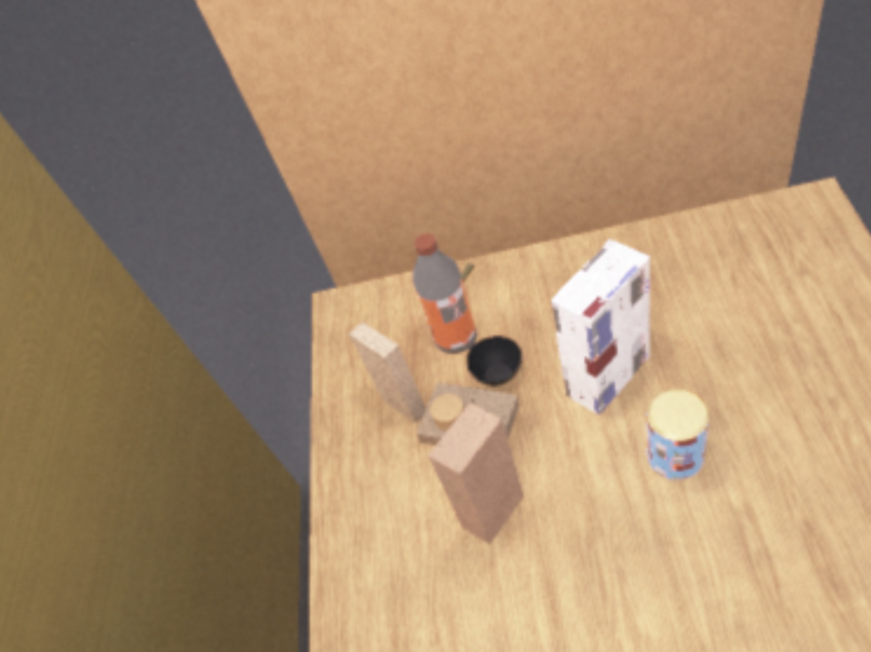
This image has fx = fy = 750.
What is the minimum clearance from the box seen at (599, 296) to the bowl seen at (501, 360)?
6.9 cm
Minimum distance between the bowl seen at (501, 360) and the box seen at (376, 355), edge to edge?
7.8 cm
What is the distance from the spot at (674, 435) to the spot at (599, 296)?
19.0 cm
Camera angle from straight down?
42 deg
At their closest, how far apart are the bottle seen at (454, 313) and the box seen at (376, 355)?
9.6 cm
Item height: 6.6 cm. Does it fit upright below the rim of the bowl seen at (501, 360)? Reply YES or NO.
NO
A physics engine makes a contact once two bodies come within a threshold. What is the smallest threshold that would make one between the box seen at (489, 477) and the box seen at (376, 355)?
16.1 cm
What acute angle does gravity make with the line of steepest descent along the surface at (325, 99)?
0 deg
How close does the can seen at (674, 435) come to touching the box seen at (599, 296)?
8.5 cm
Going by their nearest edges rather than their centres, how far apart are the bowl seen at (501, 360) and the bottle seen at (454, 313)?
3.1 cm
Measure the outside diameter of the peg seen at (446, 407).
4.6 cm
